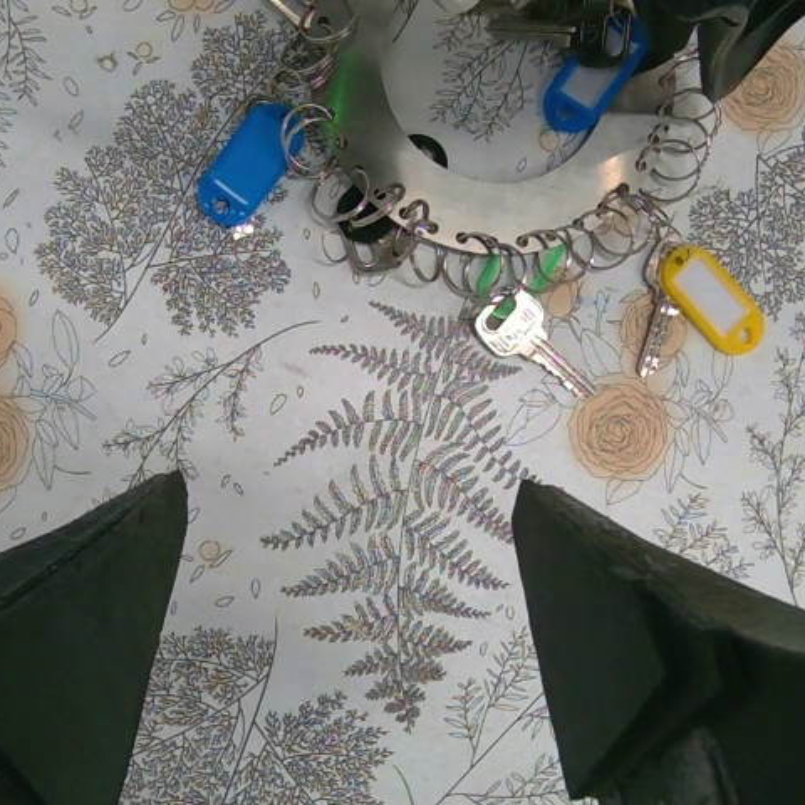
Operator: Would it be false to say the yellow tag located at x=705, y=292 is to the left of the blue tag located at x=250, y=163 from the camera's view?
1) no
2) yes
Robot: 2
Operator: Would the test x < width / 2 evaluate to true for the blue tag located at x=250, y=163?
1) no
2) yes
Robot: 2
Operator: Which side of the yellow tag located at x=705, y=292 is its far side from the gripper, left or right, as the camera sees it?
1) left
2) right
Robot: 2
